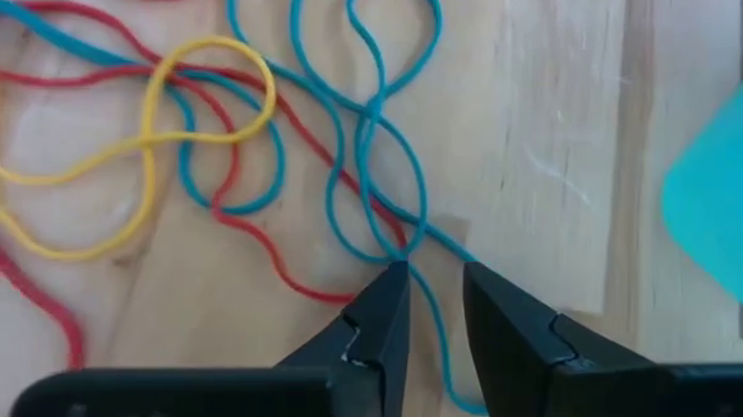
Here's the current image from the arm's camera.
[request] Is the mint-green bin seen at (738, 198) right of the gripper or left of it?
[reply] right
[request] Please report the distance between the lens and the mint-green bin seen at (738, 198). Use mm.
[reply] 98
